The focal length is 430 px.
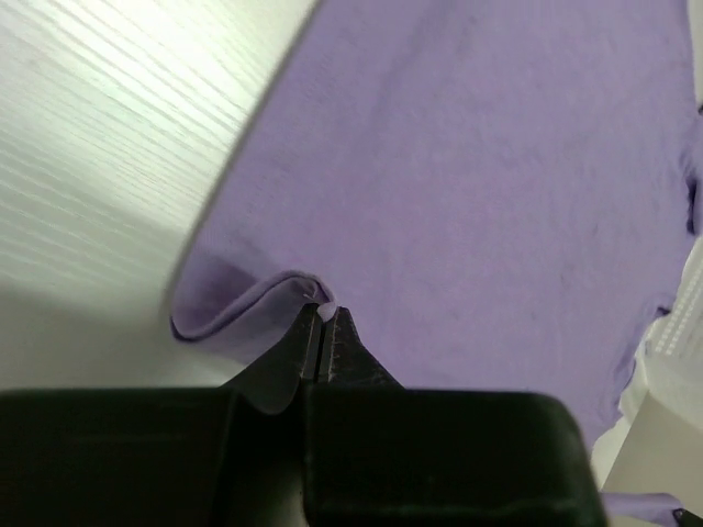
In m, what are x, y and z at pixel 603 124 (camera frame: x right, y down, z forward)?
(0.203, -0.112, 0.333)

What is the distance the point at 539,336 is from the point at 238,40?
1.116ft

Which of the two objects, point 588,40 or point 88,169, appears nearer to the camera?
point 88,169

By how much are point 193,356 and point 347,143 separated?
0.348 feet

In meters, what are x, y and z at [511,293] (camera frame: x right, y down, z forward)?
(0.124, 0.019, 0.318)

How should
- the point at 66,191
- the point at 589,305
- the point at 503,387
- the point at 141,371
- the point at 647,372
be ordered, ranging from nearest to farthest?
the point at 66,191, the point at 141,371, the point at 503,387, the point at 589,305, the point at 647,372

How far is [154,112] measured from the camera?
132mm

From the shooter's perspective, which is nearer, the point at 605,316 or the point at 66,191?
the point at 66,191

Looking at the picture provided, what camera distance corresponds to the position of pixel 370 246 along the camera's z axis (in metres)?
0.21

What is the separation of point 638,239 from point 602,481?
50.2 cm

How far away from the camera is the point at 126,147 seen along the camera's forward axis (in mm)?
130

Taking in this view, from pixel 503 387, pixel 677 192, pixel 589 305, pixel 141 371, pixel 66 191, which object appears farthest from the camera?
pixel 677 192

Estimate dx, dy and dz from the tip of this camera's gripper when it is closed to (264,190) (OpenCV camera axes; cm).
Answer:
(-2.5, -4.6, 1.4)

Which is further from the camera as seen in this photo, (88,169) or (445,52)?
(445,52)

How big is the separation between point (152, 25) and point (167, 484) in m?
0.14

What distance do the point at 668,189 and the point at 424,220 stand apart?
1.387 ft

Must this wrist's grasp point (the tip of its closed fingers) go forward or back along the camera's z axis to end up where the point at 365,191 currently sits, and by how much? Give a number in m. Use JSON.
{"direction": "forward", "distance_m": 0.047}

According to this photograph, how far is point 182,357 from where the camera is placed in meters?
0.16

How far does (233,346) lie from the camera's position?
17.5 cm

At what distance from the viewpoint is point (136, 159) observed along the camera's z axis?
13.2cm

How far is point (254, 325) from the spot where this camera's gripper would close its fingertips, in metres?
0.04

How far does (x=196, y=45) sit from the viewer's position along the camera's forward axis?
13.3 cm

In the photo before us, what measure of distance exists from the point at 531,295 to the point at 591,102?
0.489ft

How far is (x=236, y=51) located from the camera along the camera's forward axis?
0.14m

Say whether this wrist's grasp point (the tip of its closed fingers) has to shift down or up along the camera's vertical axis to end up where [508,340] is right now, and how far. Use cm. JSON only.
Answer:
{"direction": "down", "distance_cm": 4.1}

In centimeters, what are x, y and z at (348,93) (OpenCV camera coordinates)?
(0.2, -7.1, 17.5)

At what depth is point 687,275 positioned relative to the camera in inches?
25.30
